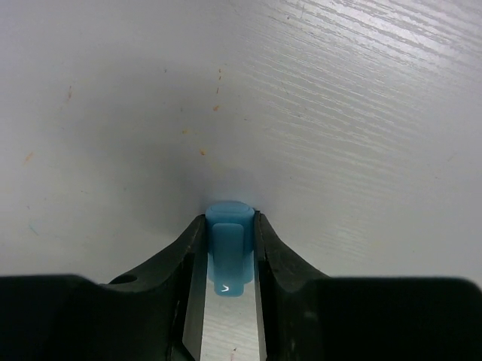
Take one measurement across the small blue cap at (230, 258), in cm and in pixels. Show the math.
Real size ≈ 4.7 cm
Edge pixels: (230, 201), (230, 295)
Size in the image = 295 − 201 = 94 px
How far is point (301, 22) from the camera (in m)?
0.117
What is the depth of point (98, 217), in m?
0.150
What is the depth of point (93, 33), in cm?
12.0
